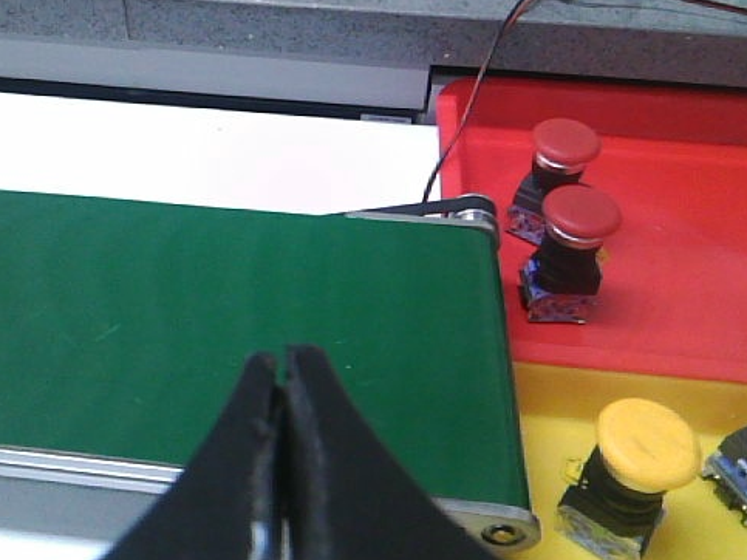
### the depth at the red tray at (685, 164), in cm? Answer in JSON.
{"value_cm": 53.7}

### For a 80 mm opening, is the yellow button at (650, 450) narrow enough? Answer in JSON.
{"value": true}

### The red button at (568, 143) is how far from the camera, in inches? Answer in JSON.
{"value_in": 17.1}

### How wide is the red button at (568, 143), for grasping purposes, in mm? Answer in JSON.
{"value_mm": 35}

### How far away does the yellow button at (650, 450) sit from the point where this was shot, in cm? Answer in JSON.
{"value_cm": 29.2}

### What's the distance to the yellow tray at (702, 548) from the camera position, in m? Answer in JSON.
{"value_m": 0.341}

